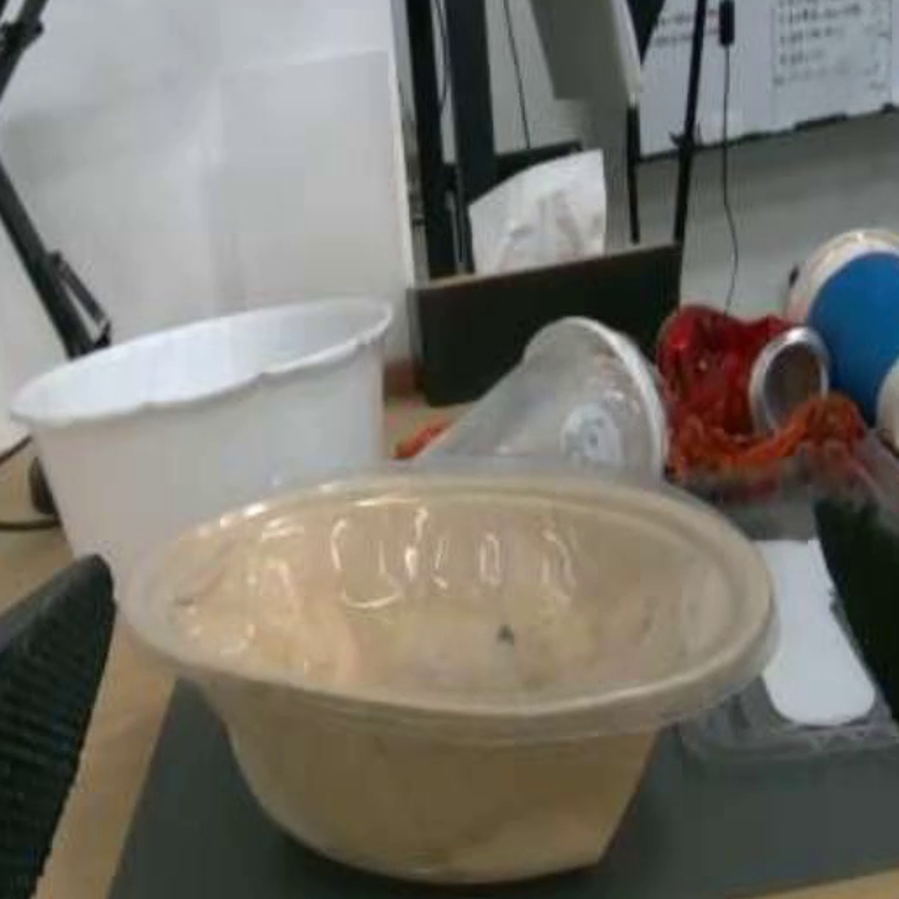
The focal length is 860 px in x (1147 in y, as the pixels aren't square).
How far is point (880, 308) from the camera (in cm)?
47.8
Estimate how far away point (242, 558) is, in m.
0.32
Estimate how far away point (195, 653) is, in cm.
23.2
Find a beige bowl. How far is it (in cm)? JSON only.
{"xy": [443, 660], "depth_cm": 30.5}
